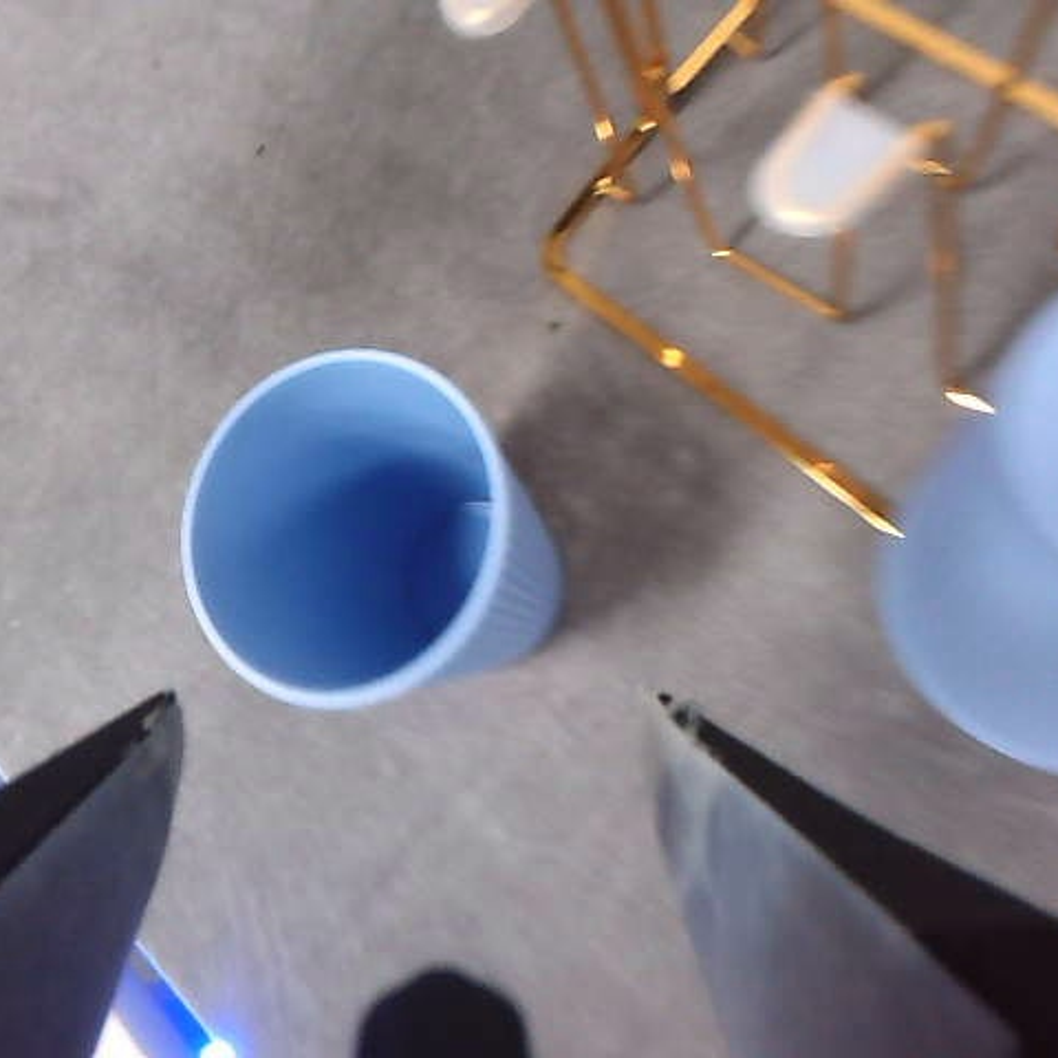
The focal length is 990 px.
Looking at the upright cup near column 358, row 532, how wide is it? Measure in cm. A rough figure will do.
8 centimeters
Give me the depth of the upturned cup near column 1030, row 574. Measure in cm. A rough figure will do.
16 centimeters
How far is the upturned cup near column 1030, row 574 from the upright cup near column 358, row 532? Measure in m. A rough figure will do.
0.18 meters
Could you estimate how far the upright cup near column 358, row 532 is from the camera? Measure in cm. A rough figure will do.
30 centimeters
